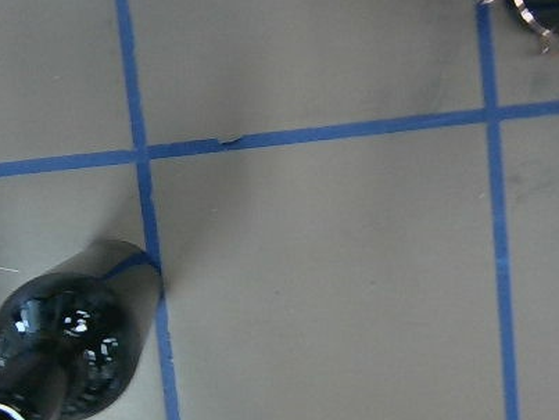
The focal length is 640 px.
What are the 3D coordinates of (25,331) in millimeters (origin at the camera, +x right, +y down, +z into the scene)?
(-114, 55, 281)

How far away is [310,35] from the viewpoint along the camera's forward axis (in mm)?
444

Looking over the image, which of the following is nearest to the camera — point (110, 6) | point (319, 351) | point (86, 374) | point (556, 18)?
point (86, 374)

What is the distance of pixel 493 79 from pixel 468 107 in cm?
2.5

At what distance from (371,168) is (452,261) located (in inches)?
3.49

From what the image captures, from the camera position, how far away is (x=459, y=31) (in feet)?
1.483

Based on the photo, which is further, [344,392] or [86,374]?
[344,392]

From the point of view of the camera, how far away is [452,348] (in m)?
0.471

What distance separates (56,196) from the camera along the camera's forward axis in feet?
1.444

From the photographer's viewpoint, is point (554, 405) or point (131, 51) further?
point (554, 405)

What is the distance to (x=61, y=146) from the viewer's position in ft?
1.435

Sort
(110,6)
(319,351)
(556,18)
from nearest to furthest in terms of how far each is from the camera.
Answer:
(556,18)
(110,6)
(319,351)

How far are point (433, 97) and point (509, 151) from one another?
66mm

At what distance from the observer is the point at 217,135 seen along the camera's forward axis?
1.461 feet

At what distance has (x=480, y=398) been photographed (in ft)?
1.563

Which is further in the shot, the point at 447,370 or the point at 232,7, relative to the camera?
the point at 447,370

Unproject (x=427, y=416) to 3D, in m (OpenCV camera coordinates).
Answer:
(0.107, 0.150, 0.475)

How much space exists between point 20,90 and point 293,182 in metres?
0.200

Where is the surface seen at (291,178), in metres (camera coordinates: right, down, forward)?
(0.008, -0.022, 0.452)

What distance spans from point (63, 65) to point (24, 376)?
0.879 ft

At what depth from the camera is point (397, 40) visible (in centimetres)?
44.9

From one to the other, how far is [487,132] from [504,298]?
0.390 feet

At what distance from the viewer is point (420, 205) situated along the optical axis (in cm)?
46.1
